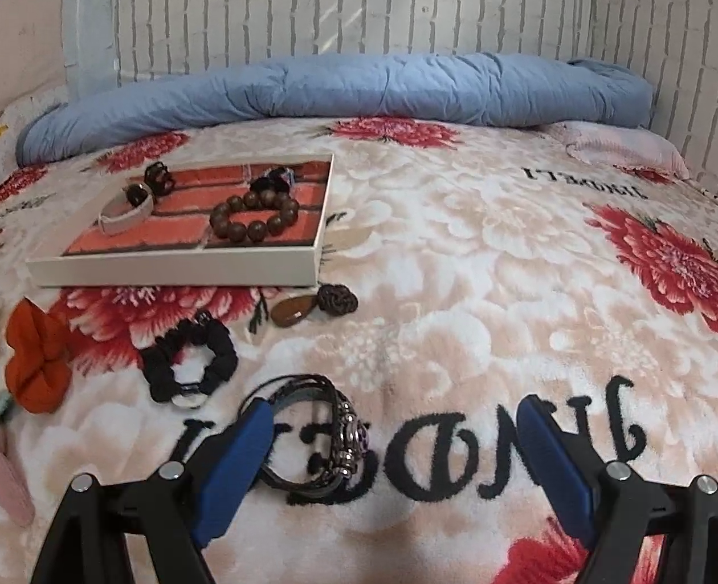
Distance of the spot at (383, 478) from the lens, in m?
0.150 m
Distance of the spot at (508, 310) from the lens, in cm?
23.8 cm
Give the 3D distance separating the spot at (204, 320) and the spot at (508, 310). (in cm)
21.4 cm
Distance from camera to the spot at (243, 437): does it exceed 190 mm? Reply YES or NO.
NO
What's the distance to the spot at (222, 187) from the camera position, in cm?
42.4 cm
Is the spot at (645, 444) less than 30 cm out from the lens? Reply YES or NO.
YES
